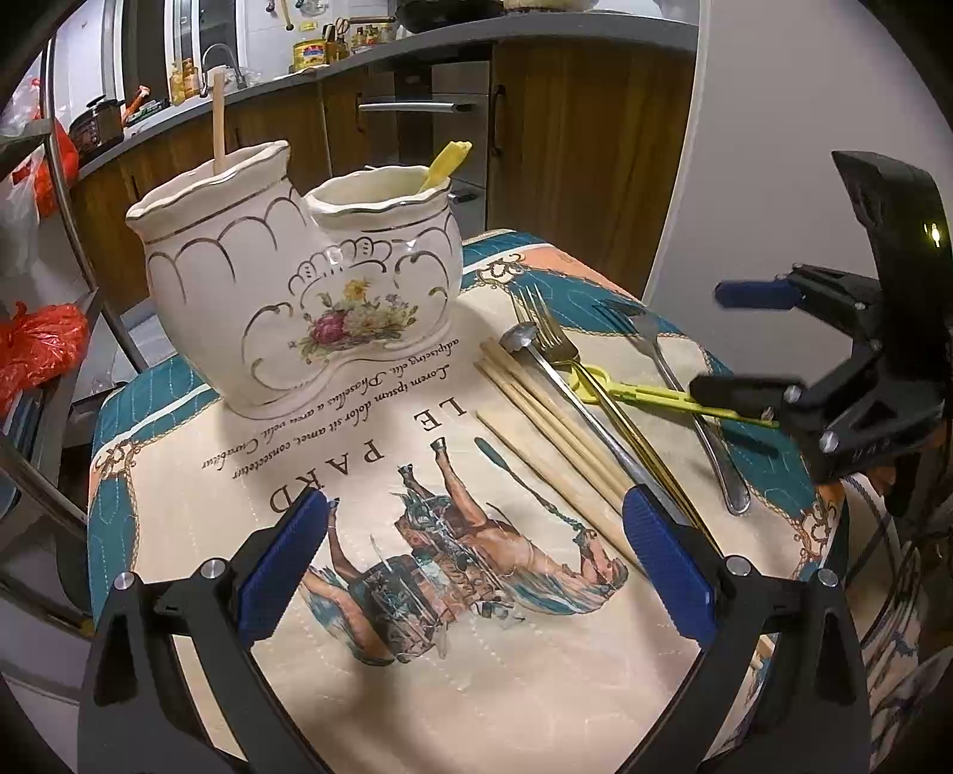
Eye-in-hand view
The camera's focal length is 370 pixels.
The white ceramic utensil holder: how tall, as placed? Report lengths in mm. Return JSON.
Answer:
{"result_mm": 129}
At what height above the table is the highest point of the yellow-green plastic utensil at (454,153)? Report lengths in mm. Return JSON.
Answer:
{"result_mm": 118}
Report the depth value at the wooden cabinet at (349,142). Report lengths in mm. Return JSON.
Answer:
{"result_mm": 1046}
